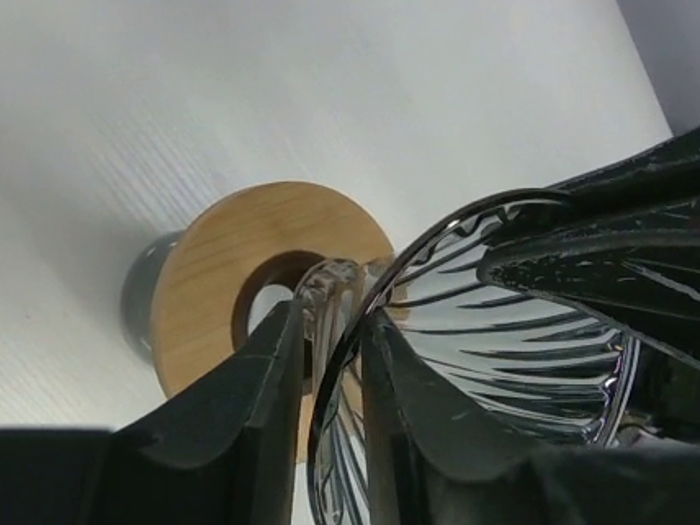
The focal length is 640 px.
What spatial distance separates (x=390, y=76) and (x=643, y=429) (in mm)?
355

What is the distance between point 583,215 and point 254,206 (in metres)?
0.137

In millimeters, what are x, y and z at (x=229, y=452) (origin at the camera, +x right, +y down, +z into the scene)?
(-13, 20, 67)

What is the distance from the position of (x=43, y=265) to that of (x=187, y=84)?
136mm

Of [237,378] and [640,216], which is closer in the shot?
[237,378]

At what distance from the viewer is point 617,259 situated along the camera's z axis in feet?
0.527

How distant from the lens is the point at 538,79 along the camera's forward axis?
564 mm

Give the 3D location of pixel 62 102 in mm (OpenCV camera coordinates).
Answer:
(-159, -88, 342)

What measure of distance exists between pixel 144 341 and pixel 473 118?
311 mm

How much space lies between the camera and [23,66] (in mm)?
330

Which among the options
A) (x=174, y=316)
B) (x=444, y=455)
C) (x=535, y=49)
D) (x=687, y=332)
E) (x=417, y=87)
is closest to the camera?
(x=444, y=455)

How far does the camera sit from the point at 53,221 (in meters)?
0.342

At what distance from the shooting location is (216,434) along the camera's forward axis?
7.7 cm

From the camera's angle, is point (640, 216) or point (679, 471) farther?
point (640, 216)

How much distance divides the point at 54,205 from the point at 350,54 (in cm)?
22.7

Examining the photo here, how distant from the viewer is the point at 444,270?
177 millimetres

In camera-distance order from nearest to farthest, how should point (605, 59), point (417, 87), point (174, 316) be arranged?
point (174, 316)
point (417, 87)
point (605, 59)

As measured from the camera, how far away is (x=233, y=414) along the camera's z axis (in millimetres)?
84

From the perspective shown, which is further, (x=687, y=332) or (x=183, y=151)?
(x=183, y=151)

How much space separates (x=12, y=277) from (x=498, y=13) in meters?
0.424

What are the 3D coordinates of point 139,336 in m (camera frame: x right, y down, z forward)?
(-0.123, 0.043, 0.371)

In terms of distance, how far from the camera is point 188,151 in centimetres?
38.4

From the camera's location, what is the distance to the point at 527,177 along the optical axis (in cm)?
55.9
